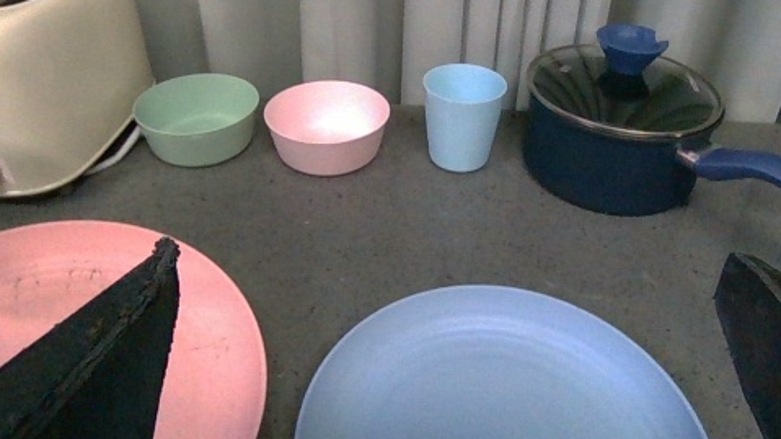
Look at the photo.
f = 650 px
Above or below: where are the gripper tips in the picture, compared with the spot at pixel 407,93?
Below
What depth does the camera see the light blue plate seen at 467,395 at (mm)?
391 millimeters
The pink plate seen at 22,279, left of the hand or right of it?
Left
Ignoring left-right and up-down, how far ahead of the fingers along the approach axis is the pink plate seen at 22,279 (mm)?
244 millimeters
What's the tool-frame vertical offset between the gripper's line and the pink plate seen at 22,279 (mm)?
Down 235 millimeters
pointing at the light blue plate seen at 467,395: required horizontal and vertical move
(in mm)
Right 38 millimeters, down 267 millimeters
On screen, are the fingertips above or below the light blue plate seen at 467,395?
Above
